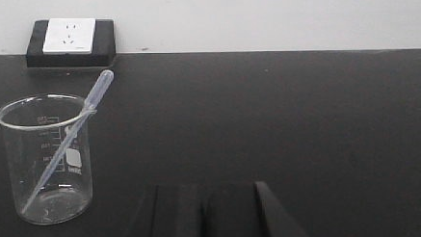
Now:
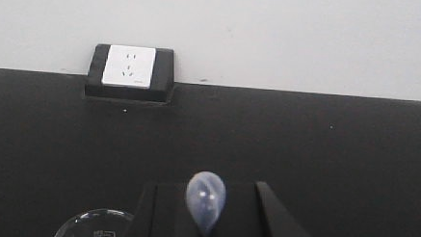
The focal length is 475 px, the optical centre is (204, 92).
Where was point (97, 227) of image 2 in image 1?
[41, 113]
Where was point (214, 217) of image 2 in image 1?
moved
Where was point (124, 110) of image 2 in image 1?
[68, 73]
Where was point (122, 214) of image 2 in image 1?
[63, 98]
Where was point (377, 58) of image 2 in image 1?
[301, 12]
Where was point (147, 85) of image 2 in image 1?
[89, 50]
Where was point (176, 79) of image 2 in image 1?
[118, 49]
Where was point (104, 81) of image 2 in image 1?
[45, 50]
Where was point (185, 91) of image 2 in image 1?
[127, 59]
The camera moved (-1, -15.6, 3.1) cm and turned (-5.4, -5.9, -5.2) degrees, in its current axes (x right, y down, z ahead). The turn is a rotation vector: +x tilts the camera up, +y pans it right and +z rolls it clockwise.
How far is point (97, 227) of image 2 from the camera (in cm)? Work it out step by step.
In image 1: (41, 113)
Lens distortion: small
Without the rotation = (41, 113) rotated by (5.4, 5.9, 5.2) degrees = (95, 56)
Disparity in y = 56 - 227 = -171 px
Pixels from centre = 56 - 92 = -36 px
Depth = (focal length × move down - pixels from centre × move ahead) / disparity = (475 × (-15.6) - (-36) × 3.1) / (-171) = (-7410 - (-111.6)) / (-171) = -7298.4 / (-171) = 42.7 cm
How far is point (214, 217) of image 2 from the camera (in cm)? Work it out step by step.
In image 1: it moved, so can't triangulate
Depth by eye ≈ 10.3 cm
